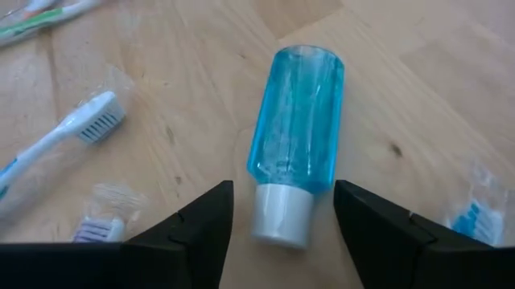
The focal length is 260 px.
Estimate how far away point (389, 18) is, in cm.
15.0
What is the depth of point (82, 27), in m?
0.199
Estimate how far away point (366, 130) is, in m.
0.123
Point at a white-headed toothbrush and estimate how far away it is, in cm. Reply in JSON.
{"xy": [81, 121], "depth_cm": 13.4}
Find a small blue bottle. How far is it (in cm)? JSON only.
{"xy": [297, 140], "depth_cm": 10.8}
